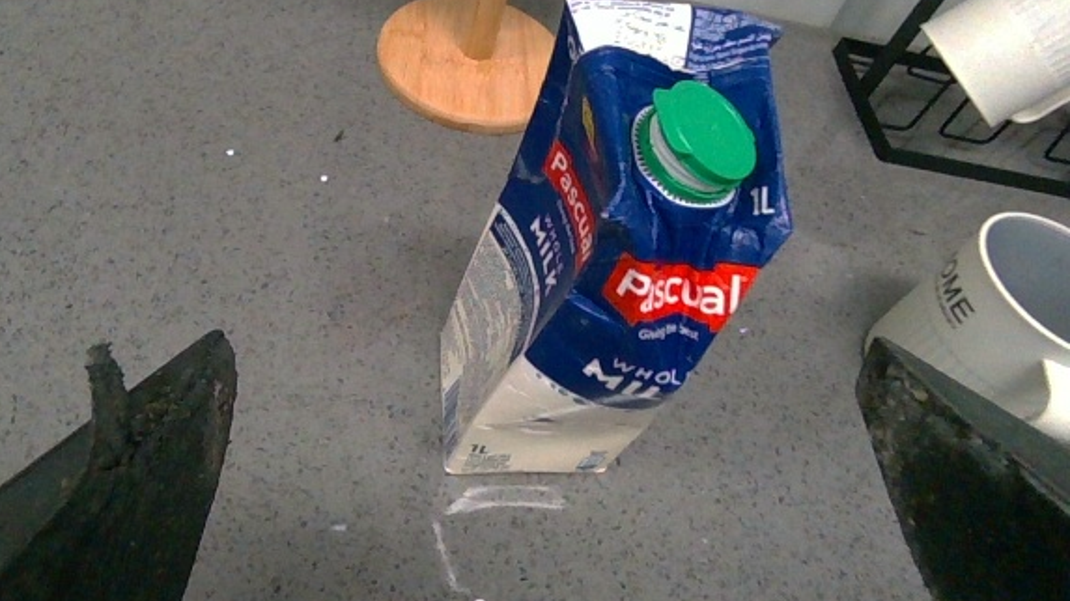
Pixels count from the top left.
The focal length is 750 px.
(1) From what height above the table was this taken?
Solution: 31.3 cm
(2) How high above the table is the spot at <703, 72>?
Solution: 19.5 cm
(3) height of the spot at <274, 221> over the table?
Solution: 0.0 cm
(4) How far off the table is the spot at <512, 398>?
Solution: 8.6 cm
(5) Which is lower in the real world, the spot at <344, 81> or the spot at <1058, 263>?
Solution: the spot at <344, 81>
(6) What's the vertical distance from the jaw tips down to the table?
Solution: 22.7 cm
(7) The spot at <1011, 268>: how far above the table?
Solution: 7.0 cm
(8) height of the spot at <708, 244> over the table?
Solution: 17.1 cm
